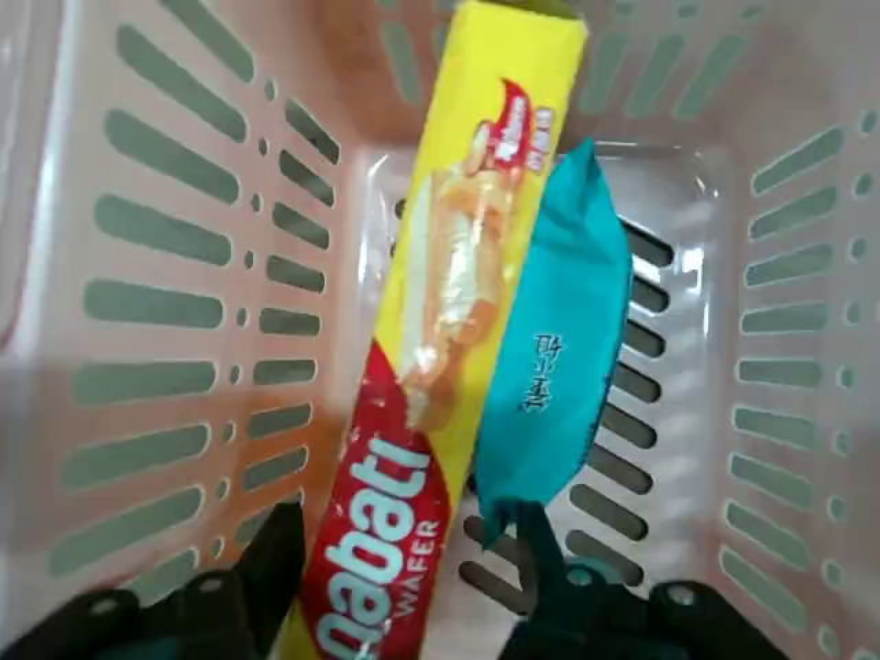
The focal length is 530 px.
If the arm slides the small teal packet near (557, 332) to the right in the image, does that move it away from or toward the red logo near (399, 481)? Away from
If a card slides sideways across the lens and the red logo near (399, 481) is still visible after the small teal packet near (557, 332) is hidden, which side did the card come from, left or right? Right
